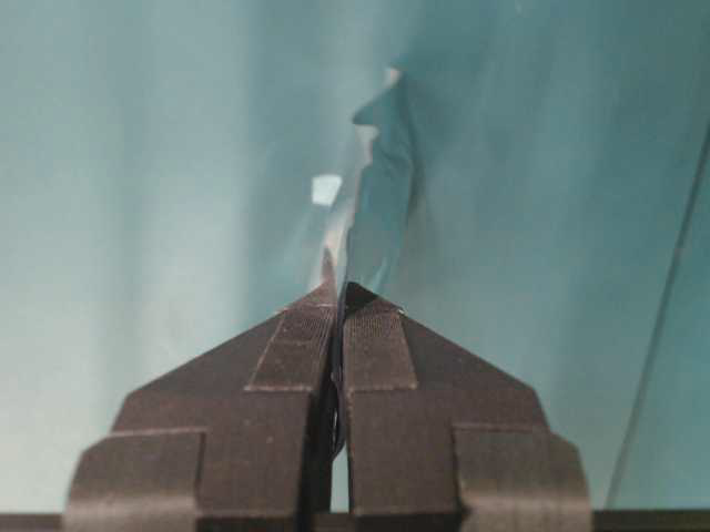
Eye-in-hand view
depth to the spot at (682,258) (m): 0.31
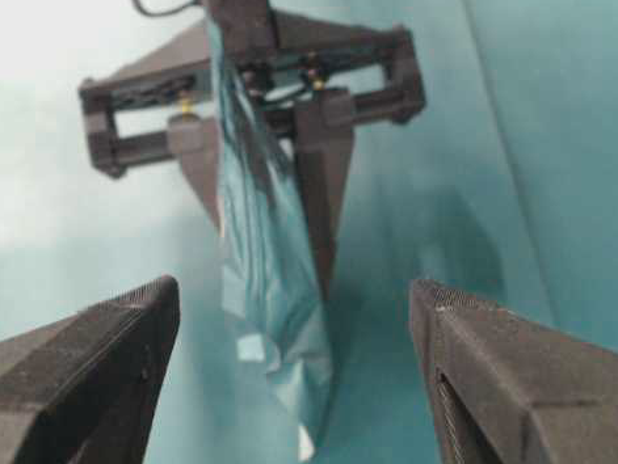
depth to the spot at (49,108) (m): 0.50
